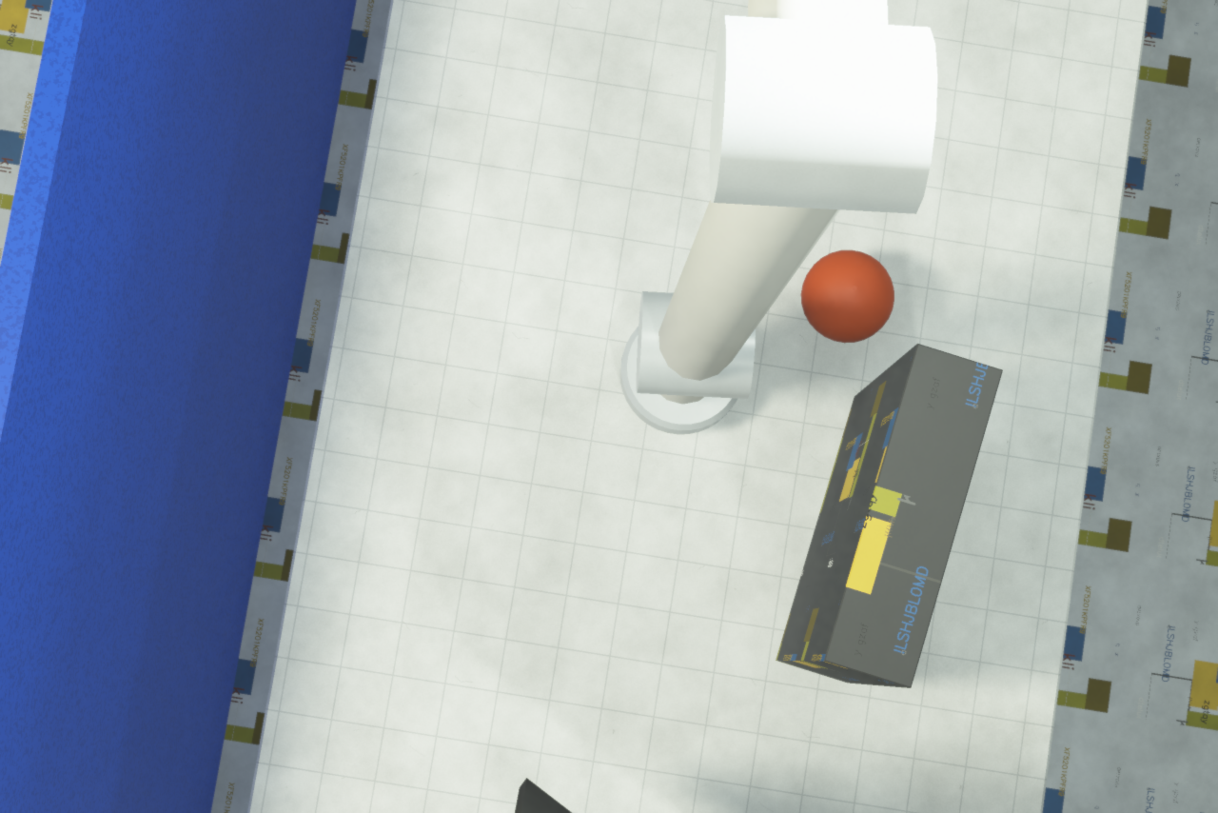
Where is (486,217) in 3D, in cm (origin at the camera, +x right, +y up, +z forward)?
(-9.0, 13.8, 153.7)

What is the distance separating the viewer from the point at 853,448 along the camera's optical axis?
1433 mm

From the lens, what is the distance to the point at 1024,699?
150.7 cm

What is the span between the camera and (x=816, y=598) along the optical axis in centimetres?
137.4

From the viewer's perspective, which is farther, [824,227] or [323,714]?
[323,714]

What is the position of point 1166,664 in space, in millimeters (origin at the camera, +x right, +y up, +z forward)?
(631, -291, 2376)

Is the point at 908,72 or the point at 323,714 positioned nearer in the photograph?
the point at 908,72

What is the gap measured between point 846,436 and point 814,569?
111 mm

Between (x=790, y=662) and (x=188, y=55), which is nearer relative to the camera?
(x=790, y=662)

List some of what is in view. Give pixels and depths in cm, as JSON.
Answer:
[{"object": "ball", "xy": [847, 296], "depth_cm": 147.1}]

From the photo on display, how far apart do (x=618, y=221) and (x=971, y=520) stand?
0.337 metres

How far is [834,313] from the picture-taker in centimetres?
147.6

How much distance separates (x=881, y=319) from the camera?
148.6cm

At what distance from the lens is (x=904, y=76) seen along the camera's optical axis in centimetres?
72.6

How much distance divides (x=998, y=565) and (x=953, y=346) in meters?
0.163

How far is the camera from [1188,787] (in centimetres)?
236.0

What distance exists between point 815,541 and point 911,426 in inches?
9.39

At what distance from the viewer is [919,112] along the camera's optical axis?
0.724 m
